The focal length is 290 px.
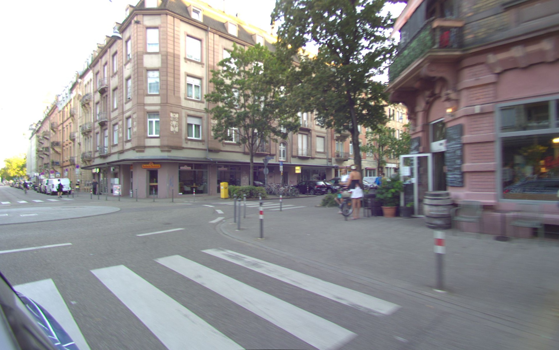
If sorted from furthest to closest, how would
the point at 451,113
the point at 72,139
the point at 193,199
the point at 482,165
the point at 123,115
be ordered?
the point at 72,139 → the point at 123,115 → the point at 193,199 → the point at 451,113 → the point at 482,165

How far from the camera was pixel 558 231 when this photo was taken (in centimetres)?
618

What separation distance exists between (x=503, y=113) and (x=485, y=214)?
7.83 feet

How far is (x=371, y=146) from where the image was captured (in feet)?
131

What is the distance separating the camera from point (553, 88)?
6248 mm

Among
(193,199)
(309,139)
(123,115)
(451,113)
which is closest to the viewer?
(451,113)

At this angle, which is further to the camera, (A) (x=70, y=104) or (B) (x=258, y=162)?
(A) (x=70, y=104)

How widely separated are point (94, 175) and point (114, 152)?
8.19 m

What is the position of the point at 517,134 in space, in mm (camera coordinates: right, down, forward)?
(5589, -889, 6690)

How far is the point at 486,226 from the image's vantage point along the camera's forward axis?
268 inches

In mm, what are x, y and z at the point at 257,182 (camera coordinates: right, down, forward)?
(-2009, 973, 33256)

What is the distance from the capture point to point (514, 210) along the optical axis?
666cm

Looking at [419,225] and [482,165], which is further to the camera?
[419,225]

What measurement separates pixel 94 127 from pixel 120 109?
10.8m

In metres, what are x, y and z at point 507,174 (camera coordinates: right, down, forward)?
(5.52, 0.01, 6.93)

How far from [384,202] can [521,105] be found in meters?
4.68

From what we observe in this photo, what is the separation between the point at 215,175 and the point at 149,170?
19.0ft

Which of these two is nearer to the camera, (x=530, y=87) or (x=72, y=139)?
(x=530, y=87)

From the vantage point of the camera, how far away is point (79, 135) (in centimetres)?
4190

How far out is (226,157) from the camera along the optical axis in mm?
28475

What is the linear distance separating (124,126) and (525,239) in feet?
95.2

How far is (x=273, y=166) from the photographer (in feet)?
107

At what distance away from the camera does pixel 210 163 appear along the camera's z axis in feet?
85.4
